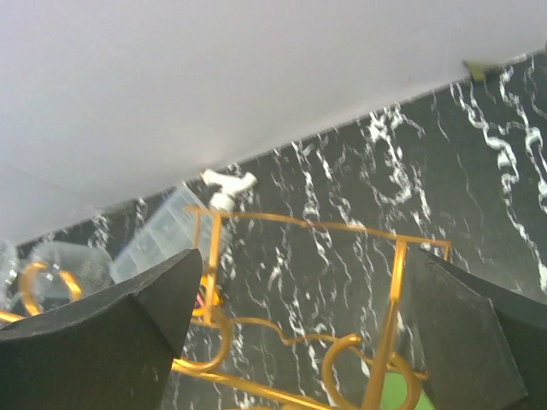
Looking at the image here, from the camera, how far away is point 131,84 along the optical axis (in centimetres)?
49.5

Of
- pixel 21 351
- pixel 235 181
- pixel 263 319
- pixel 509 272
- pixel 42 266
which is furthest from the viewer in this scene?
pixel 235 181

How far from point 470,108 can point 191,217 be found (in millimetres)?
464

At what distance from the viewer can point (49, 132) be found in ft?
1.846

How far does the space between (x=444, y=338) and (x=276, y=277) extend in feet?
1.547

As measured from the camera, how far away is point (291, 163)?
619mm

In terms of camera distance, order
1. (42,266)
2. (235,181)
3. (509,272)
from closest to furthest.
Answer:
(509,272) → (42,266) → (235,181)

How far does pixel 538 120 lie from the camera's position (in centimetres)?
45.9

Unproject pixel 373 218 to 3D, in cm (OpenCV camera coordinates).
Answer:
(14.4, 1.9, 52.3)

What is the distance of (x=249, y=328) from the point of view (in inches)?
21.91

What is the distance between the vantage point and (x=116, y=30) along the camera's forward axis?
1.387 ft

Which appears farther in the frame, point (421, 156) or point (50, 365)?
point (421, 156)

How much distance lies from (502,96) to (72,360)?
58.1 cm

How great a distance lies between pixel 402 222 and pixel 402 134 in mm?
138

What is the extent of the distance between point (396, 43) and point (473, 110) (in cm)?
15.0

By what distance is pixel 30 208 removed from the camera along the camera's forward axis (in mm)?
755

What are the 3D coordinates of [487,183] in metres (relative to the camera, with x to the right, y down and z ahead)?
(0.283, -0.029, 0.465)

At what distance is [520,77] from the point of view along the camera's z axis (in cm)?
48.8

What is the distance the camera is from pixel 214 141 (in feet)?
2.034

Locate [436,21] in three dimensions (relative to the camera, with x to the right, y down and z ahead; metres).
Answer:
(0.203, -0.229, 0.445)

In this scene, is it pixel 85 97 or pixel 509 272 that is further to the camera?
pixel 85 97

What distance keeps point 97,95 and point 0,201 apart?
0.369 metres

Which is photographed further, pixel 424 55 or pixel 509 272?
pixel 424 55
